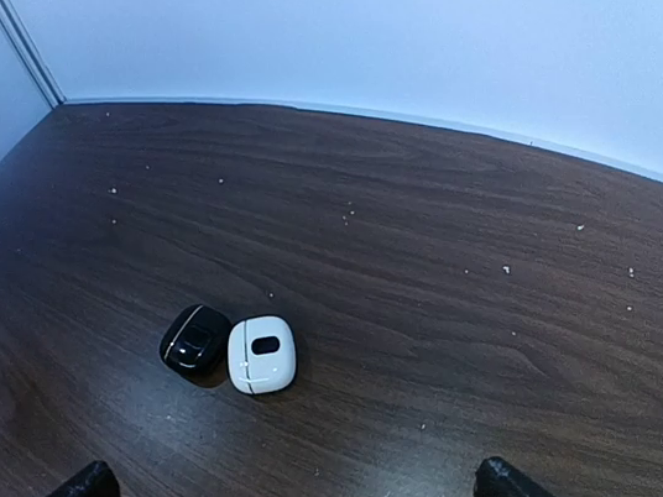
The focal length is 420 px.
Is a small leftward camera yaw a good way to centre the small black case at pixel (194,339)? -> yes
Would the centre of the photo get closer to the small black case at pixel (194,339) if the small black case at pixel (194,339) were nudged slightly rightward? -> yes
